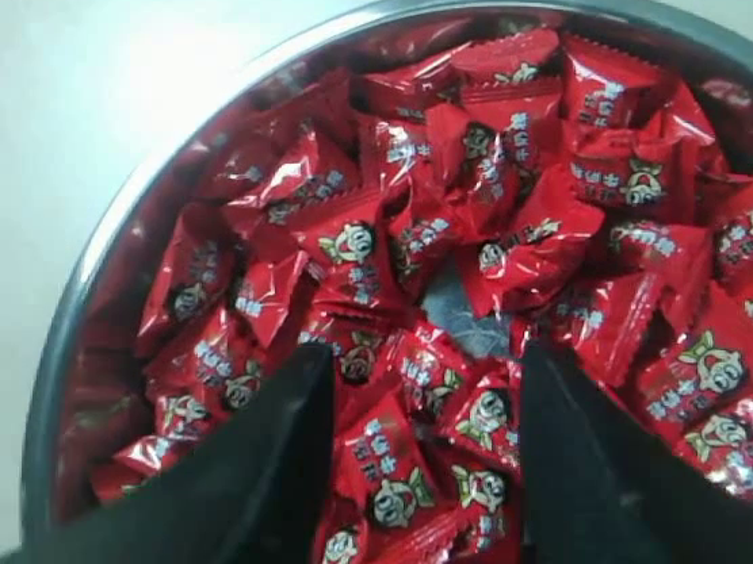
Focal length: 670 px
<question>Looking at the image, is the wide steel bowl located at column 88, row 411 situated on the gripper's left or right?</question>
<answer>I'd say left.</answer>
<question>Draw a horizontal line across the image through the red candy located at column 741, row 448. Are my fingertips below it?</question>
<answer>No.</answer>
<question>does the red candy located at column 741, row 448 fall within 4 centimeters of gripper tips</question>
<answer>No</answer>
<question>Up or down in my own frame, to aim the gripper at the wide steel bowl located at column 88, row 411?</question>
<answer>Go down.</answer>
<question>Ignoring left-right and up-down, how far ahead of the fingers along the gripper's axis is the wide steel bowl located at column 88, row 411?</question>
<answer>About 56 millimeters.</answer>
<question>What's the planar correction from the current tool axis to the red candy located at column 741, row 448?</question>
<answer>Go 73 millimeters right and 34 millimeters down.</answer>
